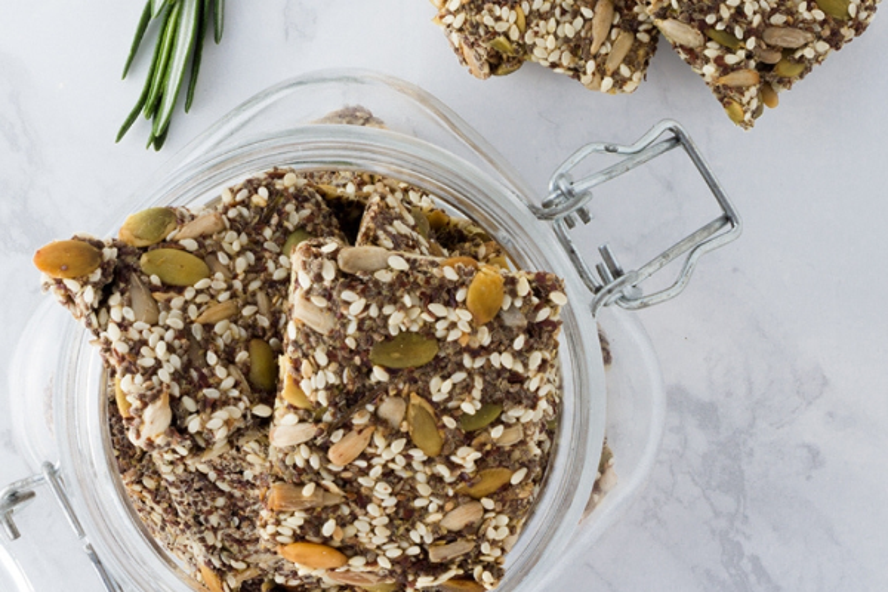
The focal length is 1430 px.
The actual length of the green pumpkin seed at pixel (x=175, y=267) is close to 1.3cm.
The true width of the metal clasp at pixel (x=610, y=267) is 3.8cm.
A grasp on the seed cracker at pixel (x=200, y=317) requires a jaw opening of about 5.4cm.
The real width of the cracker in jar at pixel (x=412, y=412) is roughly 4.8cm.
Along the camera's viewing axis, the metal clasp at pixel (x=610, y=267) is 27.3cm out.
